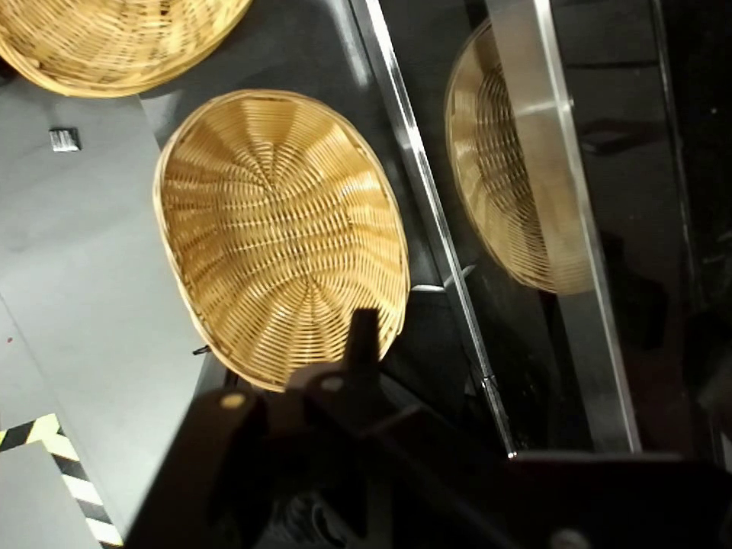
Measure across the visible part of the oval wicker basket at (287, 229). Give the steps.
Physical size: about 16.3 cm
Opposite edges: (172, 270), (393, 195)
Size in pixels = sqrt((393 - 172)^2 + (270 - 195)^2) = 233 px
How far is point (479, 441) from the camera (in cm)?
48.6
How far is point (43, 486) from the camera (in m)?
1.438
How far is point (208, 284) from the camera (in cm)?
41.5
